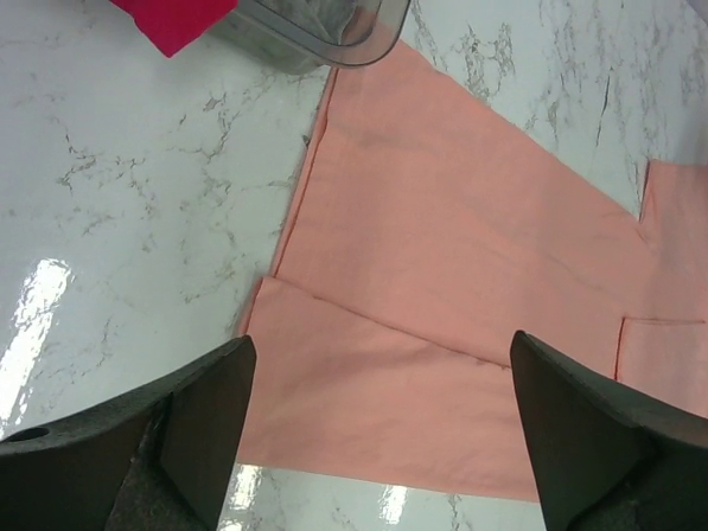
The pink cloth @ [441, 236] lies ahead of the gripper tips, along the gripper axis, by 0.202 m.
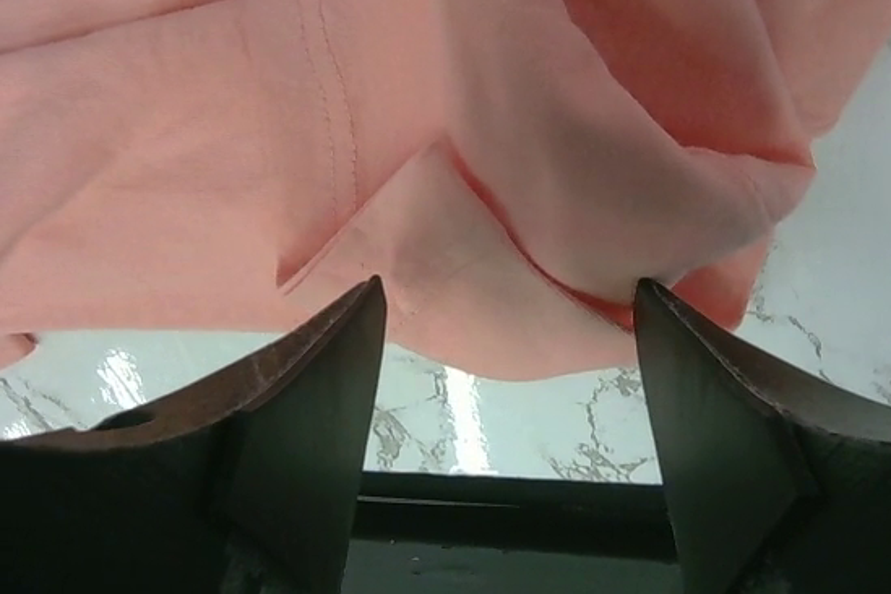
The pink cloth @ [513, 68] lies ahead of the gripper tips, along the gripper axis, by 0.013 m.
